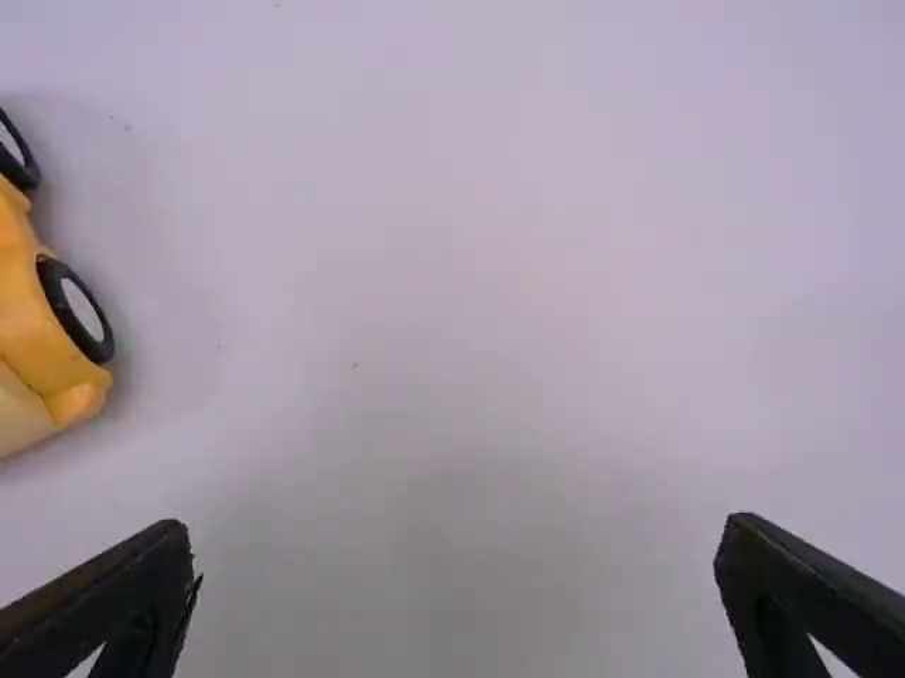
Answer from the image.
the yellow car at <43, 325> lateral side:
left
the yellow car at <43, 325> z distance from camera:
11.5 cm
